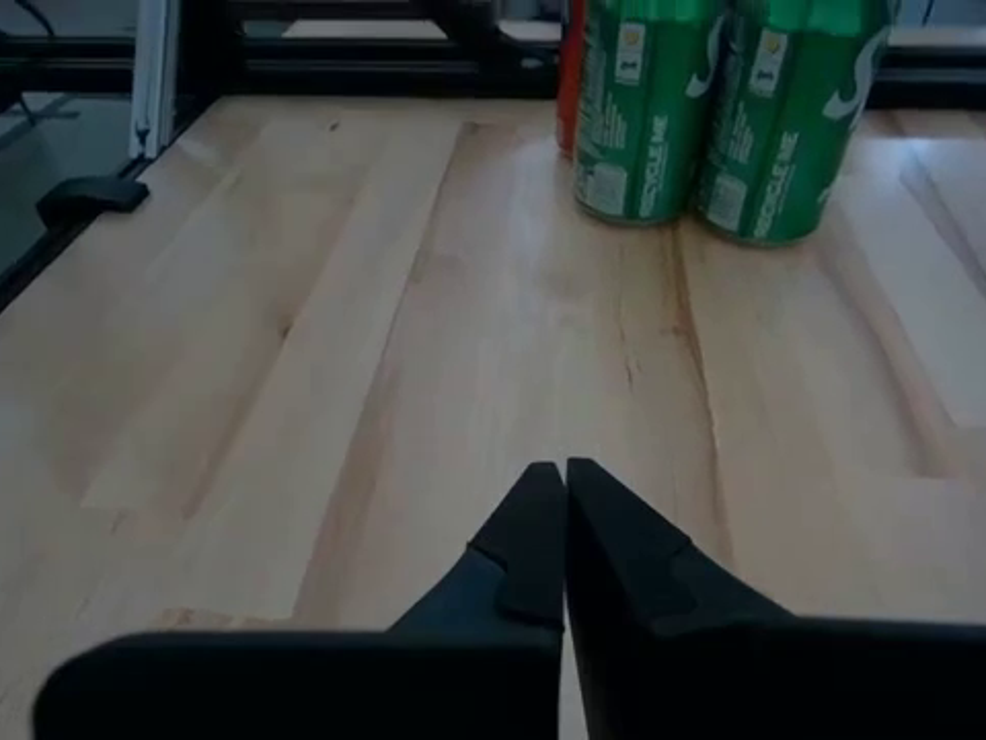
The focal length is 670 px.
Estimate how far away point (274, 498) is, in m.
0.240
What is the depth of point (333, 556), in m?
0.222
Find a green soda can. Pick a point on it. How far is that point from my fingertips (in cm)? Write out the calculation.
Where the fingertips would meet: pixel (544, 487), depth ≈ 10.9 cm
Green soda can: pixel (650, 38), depth ≈ 29.2 cm
Forward = object depth − fingertip depth = 29.2 − 10.9 = 18.3 cm
Right of the fingertips ≈ 6.4 cm
Down from the fingertips ≈ -16.6 cm
Distance = √(forward² + right² + down²) = √(18.3² + 6.4² + (-16.6)²) = 25.5 cm
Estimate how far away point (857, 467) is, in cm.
24.2
